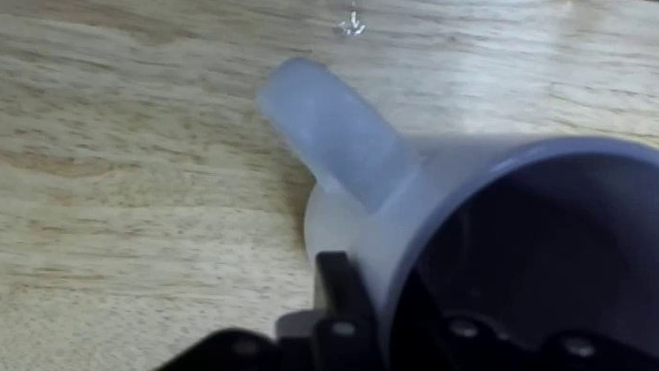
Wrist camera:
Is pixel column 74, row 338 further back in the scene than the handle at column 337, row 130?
Yes
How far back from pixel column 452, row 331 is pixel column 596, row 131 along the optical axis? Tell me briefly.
It's 164mm farther away.
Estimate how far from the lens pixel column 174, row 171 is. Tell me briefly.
265mm.
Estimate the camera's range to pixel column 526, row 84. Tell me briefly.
It's roughly 288mm from the lens.
